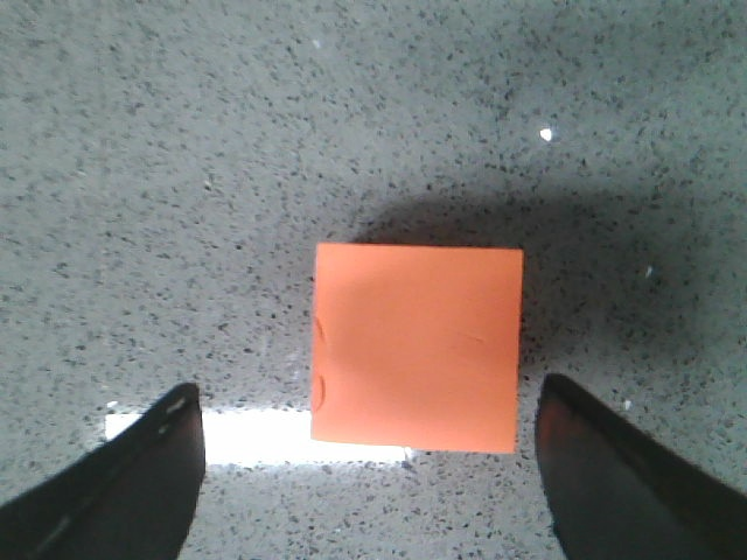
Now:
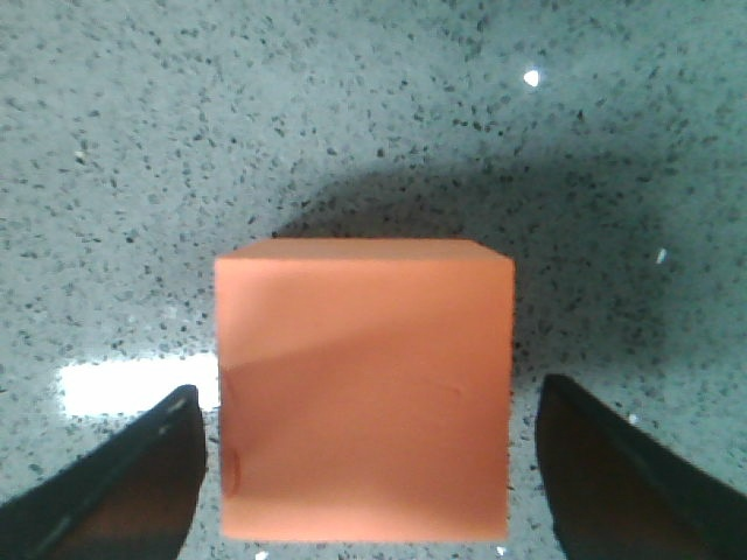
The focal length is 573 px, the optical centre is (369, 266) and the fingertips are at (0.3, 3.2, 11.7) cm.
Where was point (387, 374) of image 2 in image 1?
[431, 327]
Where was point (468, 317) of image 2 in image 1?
[490, 289]
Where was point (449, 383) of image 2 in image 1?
[476, 335]
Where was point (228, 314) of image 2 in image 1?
[323, 282]
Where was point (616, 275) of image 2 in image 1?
[613, 286]
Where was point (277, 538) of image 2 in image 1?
[348, 441]
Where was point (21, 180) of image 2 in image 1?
[163, 201]
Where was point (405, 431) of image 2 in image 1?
[443, 367]
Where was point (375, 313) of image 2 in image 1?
[424, 284]
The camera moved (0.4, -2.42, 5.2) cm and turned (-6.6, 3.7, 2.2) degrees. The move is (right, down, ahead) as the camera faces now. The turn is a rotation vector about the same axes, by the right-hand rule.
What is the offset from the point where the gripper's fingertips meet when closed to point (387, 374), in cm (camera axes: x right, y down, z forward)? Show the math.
Match in image 1: (431, 327)
Lens distortion: small
With the camera's turn undone = (431, 327) rotated by (6.6, -3.7, -2.2) degrees = (395, 259)
Shift in y = 259 - 374 = -115 px
Pixels from centre = 259 - 266 = -7 px
Depth = (focal length · move down - pixels from centre · move ahead) / shift = (573 · (-2.42) - (-7) · 5.2) / (-115) = (-1386.66 - (-36.4)) / (-115) = -1350.26 / (-115) = 11.7 cm
Right of the camera = (x - centre x) · depth / focal length = (387 - 369) · 11.7 / 573 = 0.4 cm
Down from the camera = (y - centre y) · depth / focal length = (374 - 266) · 11.7 / 573 = 2.2 cm
Offset = (right, down, depth) - fingertips = (0.4, 2.2, 11.7) - (0.3, 3.2, 11.7) = (0.1, -1.0, 0.0) cm
Between the fingers? yes
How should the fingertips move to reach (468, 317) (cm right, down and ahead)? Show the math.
Match in image 1: (490, 289)
Lens distortion: small
With the camera's turn undone = (490, 289) rotated by (6.6, -3.7, -2.2) degrees = (452, 219)
Shift in y = 219 - 317 = -98 px
Pixels from centre = 219 - 266 = -47 px
Depth = (focal length · move down - pixels from centre · move ahead) / shift = (573 · (-2.42) - (-47) · 5.2) / (-98) = (-1386.66 - (-244.4)) / (-98) = -1142.26 / (-98) = 11.7 cm
Right of the camera = (x - centre x) · depth / focal length = (468 - 369) · 11.7 / 573 = 2.0 cm
Down from the camera = (y - centre y) · depth / focal length = (317 - 266) · 11.7 / 573 = 1.0 cm
Offset = (right, down, depth) - fingertips = (2.0, 1.0, 11.7) - (0.3, 3.2, 11.7) = (1.7, -2.2, 0.0) cm
Between the fingers? no
